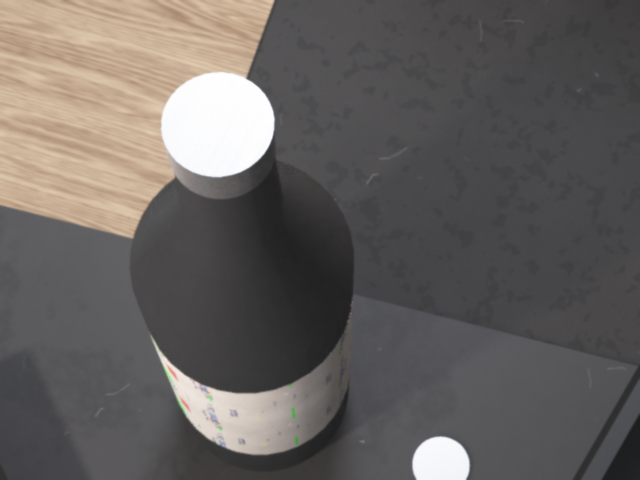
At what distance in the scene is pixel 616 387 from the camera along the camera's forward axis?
0.692 metres

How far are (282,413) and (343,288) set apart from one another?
8.6cm

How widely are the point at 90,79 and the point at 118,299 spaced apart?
944mm

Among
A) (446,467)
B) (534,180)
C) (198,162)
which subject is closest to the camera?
(198,162)

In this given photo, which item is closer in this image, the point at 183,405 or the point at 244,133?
the point at 244,133

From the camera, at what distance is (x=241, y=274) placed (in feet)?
1.544

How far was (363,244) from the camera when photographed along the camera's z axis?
0.718m

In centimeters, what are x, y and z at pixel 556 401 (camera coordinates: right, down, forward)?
(10.7, 7.3, 69.1)

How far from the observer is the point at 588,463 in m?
0.621

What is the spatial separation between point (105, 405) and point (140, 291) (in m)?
0.195

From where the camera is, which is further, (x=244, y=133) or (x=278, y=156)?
(x=278, y=156)

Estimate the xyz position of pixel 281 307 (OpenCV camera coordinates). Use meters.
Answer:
(-0.012, 0.022, 0.488)

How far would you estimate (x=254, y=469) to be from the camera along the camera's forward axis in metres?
0.677

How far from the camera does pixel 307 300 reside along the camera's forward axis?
1.621 ft

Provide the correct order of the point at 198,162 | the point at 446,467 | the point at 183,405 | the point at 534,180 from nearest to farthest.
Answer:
the point at 198,162
the point at 183,405
the point at 446,467
the point at 534,180

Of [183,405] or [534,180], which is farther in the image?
[534,180]

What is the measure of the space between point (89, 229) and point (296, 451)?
152 millimetres

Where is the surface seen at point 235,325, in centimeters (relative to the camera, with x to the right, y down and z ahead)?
(-2.7, 2.7, 48.9)

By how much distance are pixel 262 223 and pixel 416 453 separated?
259 millimetres

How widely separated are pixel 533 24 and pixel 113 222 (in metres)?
0.876

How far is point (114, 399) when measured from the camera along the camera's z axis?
69.2 cm

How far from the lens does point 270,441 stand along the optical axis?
620 millimetres

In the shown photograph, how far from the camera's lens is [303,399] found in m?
0.572
